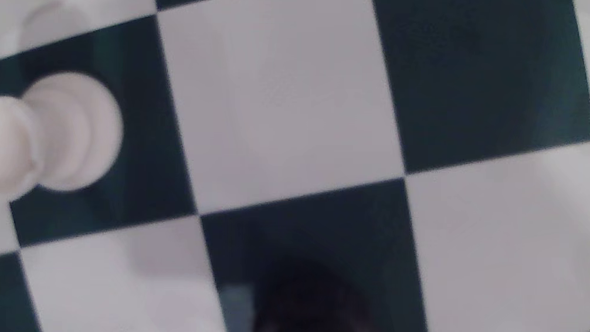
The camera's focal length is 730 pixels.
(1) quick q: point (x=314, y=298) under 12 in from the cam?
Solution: yes
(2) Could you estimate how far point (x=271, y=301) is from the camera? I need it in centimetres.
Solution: 12 cm from the camera.
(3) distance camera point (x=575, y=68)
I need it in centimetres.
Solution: 12 cm or so.
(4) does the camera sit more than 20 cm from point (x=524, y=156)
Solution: no
